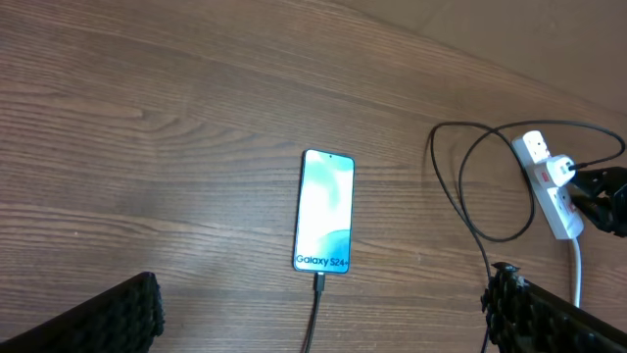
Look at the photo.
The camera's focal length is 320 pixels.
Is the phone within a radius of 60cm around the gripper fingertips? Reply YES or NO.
YES.

